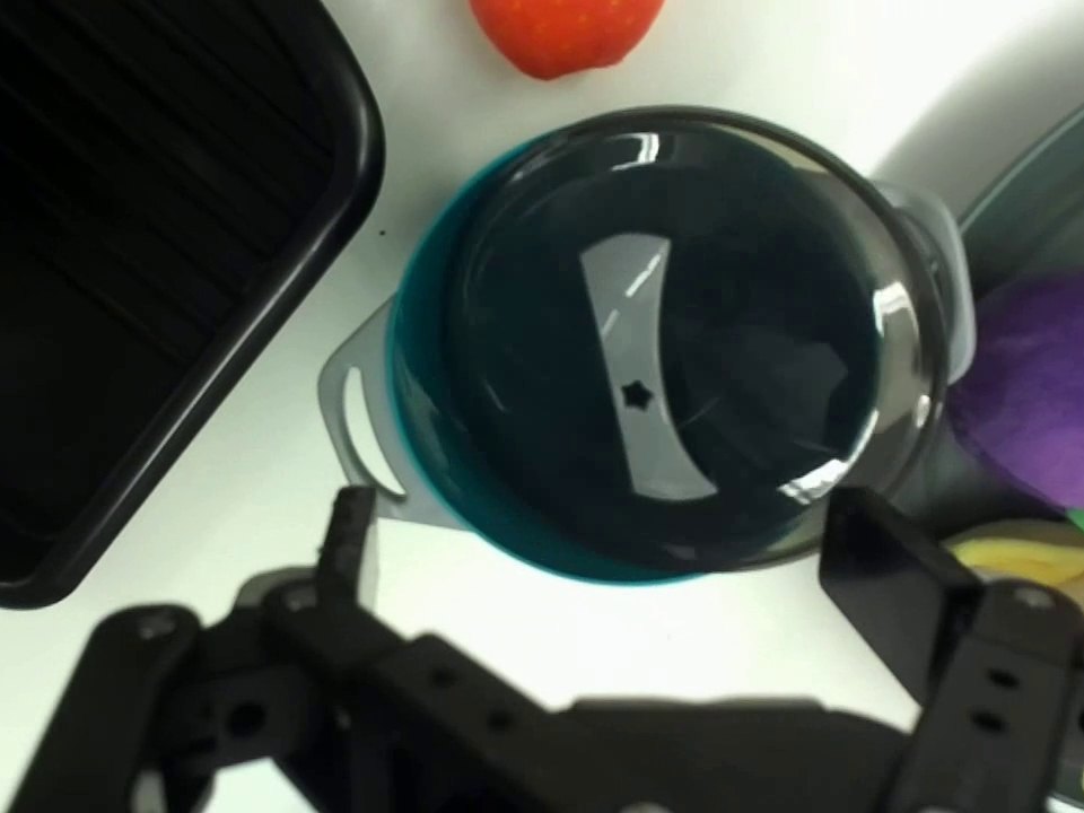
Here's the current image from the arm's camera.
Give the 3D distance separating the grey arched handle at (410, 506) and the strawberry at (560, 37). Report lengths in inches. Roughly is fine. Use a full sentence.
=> The real-world distance between the grey arched handle at (410, 506) and the strawberry at (560, 37) is approximately 5 in.
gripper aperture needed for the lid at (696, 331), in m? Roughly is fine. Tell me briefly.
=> For the lid at (696, 331), the width is 0.11 m.
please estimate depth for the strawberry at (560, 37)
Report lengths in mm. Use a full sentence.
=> In camera coordinates, the strawberry at (560, 37) has a depth of 212 mm.
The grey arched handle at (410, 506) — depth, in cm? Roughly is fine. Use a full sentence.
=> The grey arched handle at (410, 506) is at a depth of 22 cm.
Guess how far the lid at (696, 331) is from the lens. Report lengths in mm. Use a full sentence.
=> Measured from the camera, the lid at (696, 331) is 176 mm away.
